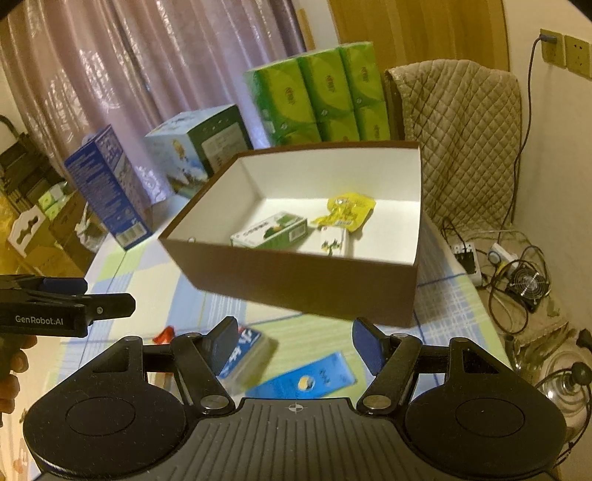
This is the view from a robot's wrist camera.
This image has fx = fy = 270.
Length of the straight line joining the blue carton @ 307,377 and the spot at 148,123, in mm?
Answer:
It's about 1533 mm.
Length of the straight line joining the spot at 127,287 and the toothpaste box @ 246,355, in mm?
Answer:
It's about 365 mm.
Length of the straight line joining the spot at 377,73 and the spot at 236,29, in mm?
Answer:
It's about 1022 mm.
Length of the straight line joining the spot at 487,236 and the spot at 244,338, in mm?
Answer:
It's about 790 mm.
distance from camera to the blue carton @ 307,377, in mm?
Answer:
Roughly 286 mm.
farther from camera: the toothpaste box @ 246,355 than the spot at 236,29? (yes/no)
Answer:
No
